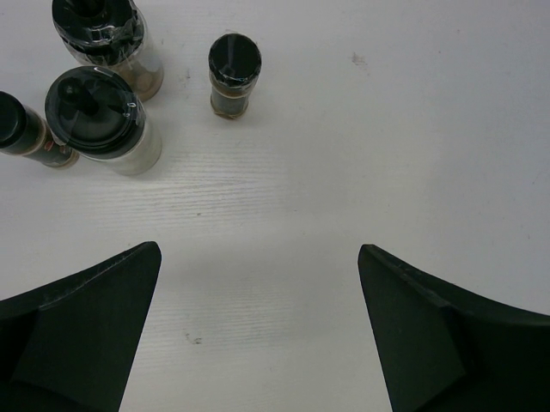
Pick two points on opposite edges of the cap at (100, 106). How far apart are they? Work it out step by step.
Physical span ≈ 5.9 cm
Edge pixels: (65, 142), (125, 82)
Apparent span = √((125 - 65)² + (142 - 82)²) = 85 px
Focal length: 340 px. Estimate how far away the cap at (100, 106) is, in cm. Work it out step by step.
Distance = focal length · physical span / apparent span = 340 · 5.9 / 85 = 23.6 cm
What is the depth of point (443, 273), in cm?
39.0
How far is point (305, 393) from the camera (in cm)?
35.7
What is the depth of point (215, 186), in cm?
35.1
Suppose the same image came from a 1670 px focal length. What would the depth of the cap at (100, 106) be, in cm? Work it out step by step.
Distance = focal length · physical span / apparent span = 1670 · 5.9 / 85 = 115.9 cm
